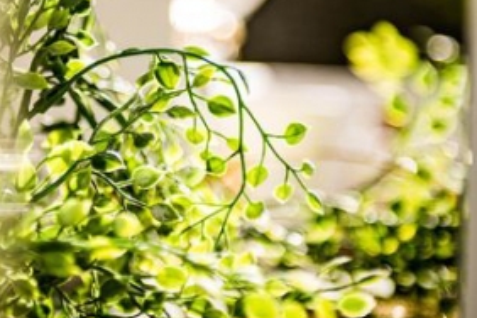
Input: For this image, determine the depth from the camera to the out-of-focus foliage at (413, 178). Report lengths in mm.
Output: 1088 millimetres
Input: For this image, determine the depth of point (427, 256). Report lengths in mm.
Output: 1094 millimetres
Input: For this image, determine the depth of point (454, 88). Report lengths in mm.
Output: 1091 millimetres
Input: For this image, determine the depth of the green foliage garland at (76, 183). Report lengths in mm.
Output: 856 millimetres
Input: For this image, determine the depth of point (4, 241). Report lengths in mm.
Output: 819 millimetres
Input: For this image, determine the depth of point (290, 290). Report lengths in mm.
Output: 863 millimetres
